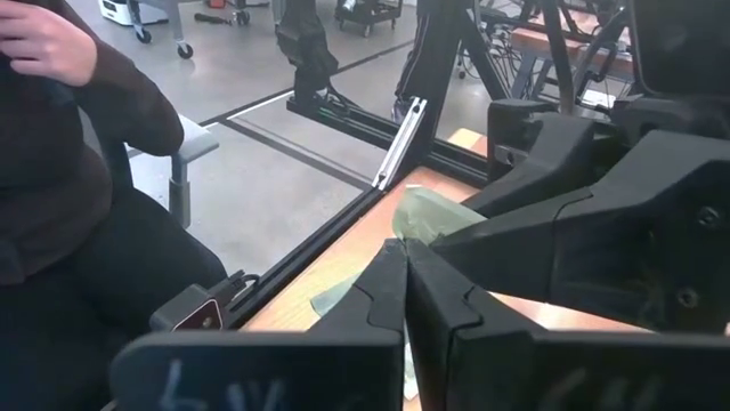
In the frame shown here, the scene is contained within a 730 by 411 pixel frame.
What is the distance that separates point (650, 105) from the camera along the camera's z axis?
131mm

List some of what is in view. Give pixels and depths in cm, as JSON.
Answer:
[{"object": "seated person", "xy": [80, 171], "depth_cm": 63.4}]

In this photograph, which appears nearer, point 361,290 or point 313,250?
point 361,290

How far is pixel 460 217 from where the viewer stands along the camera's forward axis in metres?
0.116

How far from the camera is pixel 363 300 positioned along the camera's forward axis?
0.070 m

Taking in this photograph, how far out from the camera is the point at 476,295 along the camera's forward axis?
0.073 m

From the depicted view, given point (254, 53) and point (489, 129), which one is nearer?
point (489, 129)

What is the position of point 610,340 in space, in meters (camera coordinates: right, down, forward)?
(0.023, 0.013, 0.035)

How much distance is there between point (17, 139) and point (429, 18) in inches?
23.57

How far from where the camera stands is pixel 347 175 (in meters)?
2.175

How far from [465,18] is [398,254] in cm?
50.3

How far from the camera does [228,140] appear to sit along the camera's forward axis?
2.356 meters

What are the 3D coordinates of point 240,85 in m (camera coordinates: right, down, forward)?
(-1.028, -1.000, 3.093)

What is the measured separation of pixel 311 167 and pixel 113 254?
157.3cm

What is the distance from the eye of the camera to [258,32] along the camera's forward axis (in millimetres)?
4481

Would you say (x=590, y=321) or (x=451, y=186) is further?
(x=451, y=186)

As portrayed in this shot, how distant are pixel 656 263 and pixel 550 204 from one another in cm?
3.6

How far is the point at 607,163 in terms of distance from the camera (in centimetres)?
14.1
